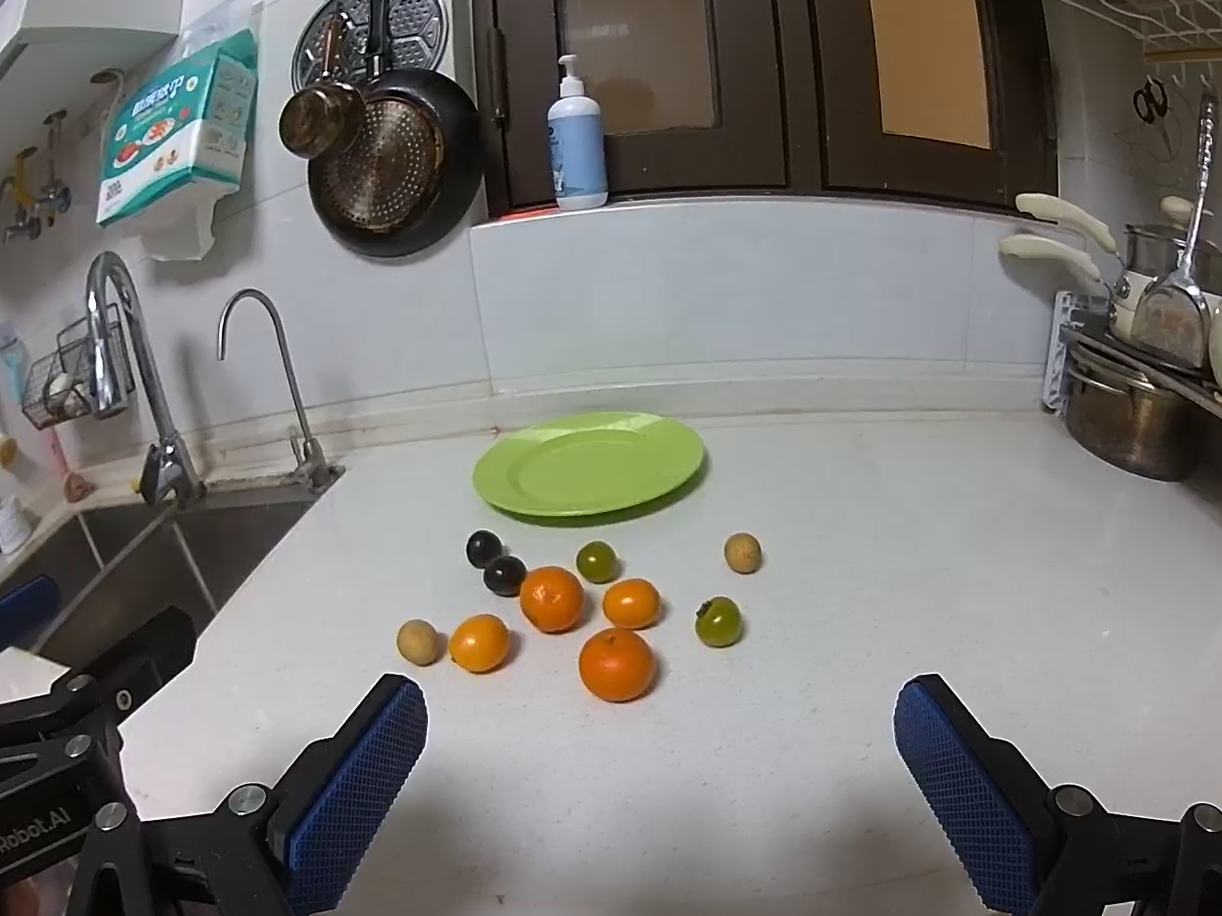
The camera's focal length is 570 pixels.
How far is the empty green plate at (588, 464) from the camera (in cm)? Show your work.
Real span ≈ 21.8 cm
Opposite edges: (472, 486), (706, 449)
Span in the image = √((706 - 472)² + (486 - 449)²) = 237 px
Distance = focal length · real span / span in the image = 570 · 21.8 / 237 = 52.4 cm
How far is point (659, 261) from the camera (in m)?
0.575
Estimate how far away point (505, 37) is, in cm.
48.5
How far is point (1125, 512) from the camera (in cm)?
41.1
